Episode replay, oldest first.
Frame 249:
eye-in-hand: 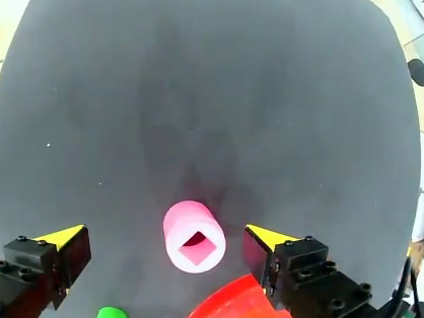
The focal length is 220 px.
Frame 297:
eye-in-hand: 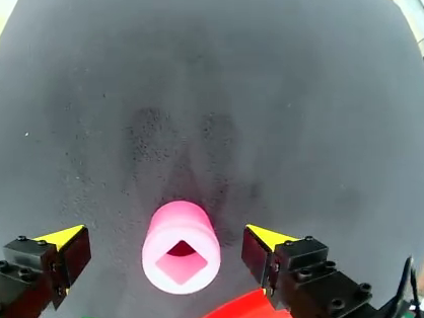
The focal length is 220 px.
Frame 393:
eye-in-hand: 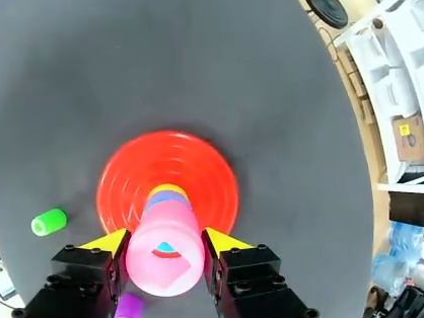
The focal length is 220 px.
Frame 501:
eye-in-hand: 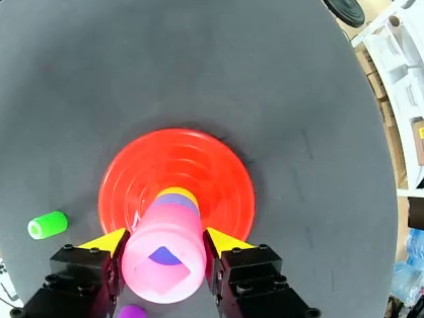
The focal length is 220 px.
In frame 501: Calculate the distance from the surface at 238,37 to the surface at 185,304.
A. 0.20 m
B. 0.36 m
B. 0.36 m
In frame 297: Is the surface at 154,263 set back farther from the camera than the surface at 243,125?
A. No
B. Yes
A. No
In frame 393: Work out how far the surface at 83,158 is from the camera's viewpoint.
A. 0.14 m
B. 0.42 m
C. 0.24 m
C. 0.24 m
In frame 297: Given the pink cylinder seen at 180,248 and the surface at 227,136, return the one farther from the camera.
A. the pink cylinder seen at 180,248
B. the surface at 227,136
B. the surface at 227,136
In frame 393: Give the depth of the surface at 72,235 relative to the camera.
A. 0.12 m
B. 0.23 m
B. 0.23 m
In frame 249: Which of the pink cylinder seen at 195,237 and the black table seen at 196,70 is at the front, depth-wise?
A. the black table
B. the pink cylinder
B. the pink cylinder
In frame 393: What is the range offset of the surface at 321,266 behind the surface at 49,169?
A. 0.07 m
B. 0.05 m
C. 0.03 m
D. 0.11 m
A. 0.07 m
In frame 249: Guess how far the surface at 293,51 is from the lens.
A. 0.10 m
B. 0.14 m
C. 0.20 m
C. 0.20 m
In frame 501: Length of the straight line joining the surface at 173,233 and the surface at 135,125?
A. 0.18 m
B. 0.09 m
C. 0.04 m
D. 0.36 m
A. 0.18 m
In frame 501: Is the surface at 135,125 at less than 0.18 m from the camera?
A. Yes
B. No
B. No
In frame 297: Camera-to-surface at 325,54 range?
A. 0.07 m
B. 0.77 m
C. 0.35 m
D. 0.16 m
D. 0.16 m
